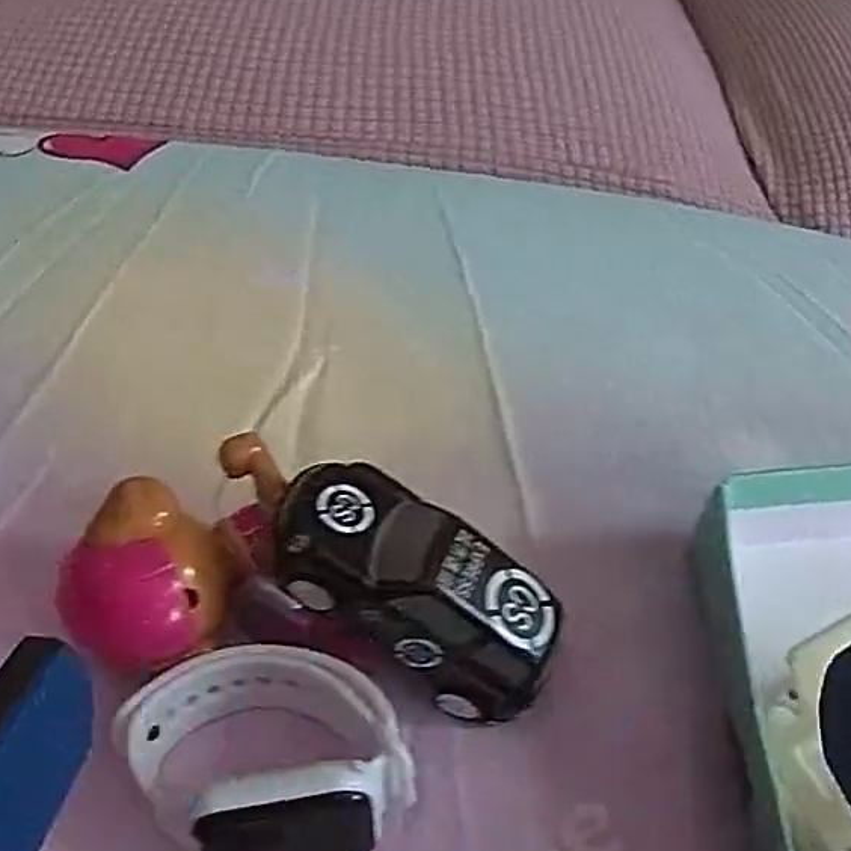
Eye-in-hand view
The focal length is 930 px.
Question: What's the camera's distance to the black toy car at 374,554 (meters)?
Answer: The depth is 0.191 meters.

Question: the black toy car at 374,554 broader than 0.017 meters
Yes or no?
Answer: Yes.

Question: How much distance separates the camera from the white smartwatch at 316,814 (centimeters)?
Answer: Looks like 16.4 centimeters.

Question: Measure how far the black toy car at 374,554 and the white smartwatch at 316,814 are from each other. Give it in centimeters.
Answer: It comes to 5.5 centimeters.

